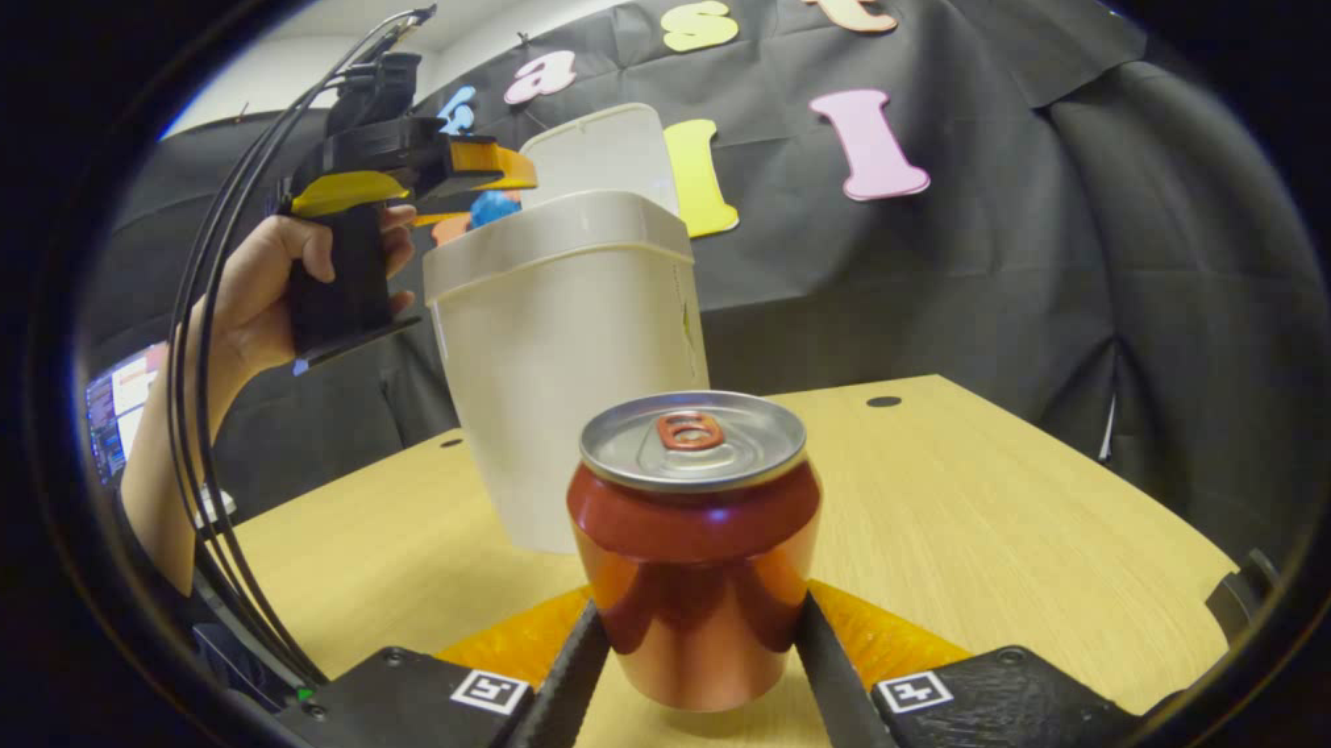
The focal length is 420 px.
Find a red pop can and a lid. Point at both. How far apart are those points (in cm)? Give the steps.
Red pop can: pixel (693, 494), depth ≈ 8.3 cm
Lid: pixel (693, 441), depth ≈ 9.6 cm
Difference across the image ≈ 1.1 cm
Depth difference = 9.6 − 8.3 = 1.3 cm
Straight-line distance = √(difference across the image² + depth difference²) = √(1.1² + 1.3²) = 1.7 cm
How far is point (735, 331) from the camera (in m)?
0.798
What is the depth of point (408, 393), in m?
1.032
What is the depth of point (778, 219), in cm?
71.6
